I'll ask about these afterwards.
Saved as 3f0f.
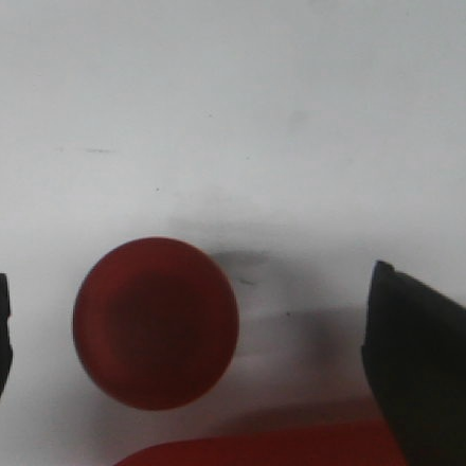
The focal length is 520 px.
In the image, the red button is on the left.
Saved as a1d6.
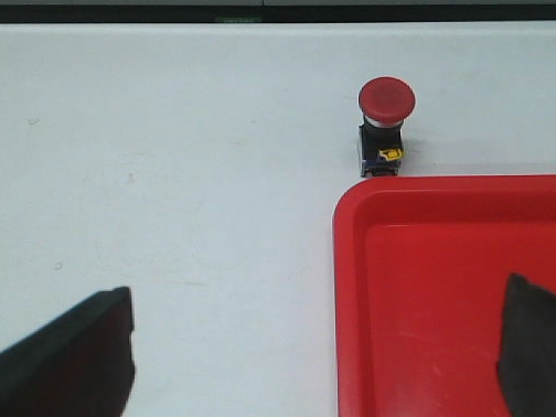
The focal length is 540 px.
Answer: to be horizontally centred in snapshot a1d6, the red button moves left.
